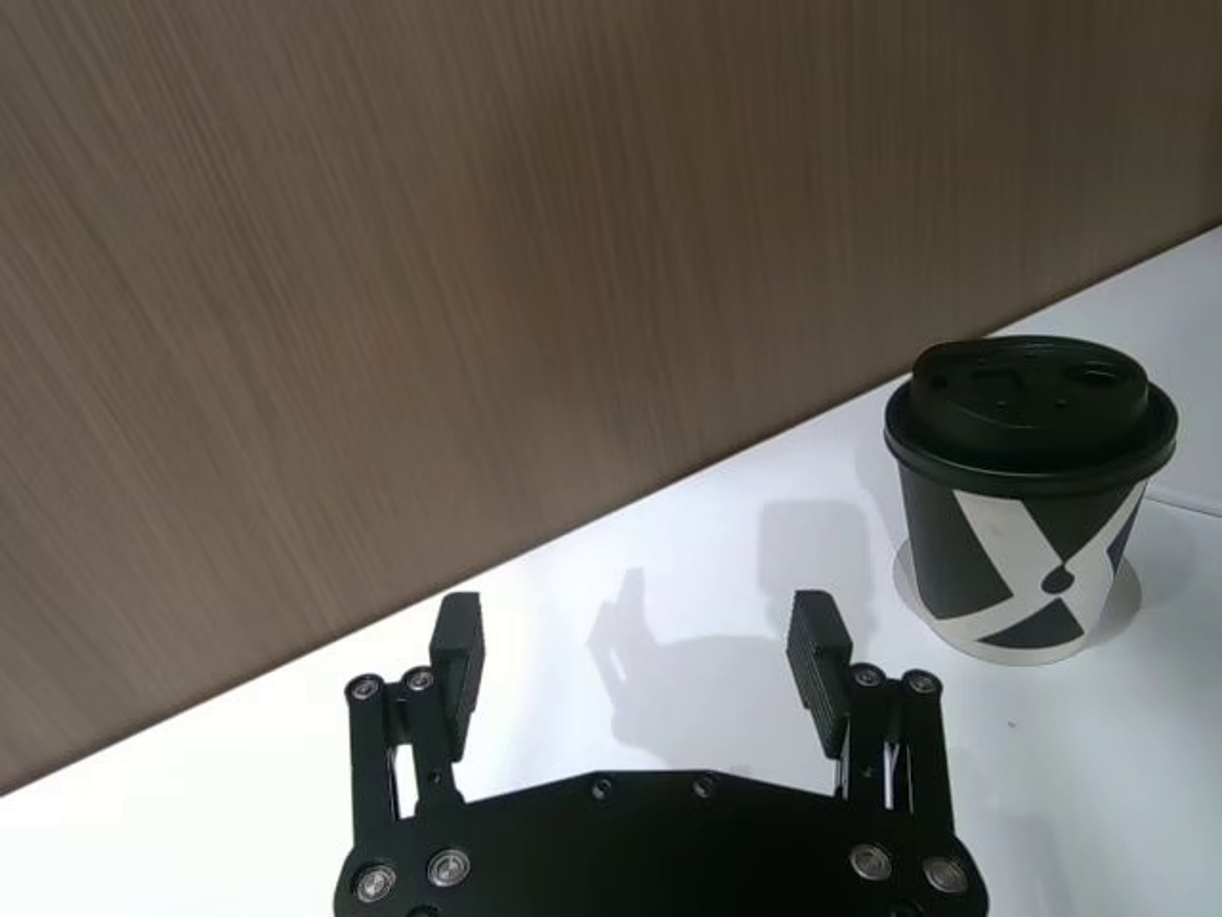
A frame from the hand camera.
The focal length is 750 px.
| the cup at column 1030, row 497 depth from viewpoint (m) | 0.226 |
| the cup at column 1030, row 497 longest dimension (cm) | 11.5 |
